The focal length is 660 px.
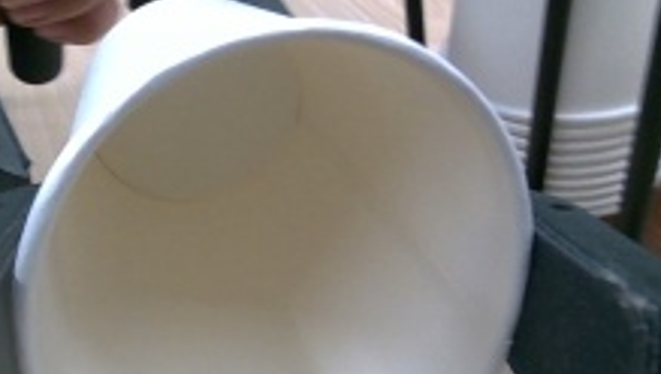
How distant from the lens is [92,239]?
0.372 ft

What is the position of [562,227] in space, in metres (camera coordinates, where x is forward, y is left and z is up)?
(0.089, -0.029, -0.005)

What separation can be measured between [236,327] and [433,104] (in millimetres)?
54

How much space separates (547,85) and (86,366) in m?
0.148

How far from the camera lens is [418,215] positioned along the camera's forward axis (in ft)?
0.338

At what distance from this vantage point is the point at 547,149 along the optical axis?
0.206m

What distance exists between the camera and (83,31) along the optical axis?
237 mm

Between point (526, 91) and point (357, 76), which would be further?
point (526, 91)

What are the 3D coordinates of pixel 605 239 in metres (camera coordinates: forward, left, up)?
(0.088, -0.033, -0.006)

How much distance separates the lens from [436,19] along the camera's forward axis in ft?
1.177

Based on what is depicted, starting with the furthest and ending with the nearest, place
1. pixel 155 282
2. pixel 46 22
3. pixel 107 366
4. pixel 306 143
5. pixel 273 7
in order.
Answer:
pixel 46 22
pixel 273 7
pixel 306 143
pixel 155 282
pixel 107 366

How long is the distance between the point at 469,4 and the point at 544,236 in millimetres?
138

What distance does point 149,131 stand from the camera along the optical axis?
0.145 meters

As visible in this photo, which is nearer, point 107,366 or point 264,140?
point 107,366

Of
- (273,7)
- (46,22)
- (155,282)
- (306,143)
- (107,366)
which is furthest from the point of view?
(46,22)

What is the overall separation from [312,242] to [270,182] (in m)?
0.027

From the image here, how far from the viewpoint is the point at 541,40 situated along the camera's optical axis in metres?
0.184

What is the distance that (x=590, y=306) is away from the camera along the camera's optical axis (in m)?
0.081

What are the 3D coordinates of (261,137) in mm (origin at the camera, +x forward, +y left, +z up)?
(155, 17, 12)

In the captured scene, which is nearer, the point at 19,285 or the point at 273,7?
the point at 19,285

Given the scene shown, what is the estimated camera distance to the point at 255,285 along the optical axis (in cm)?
12.7

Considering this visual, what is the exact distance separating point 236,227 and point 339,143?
3.1 centimetres
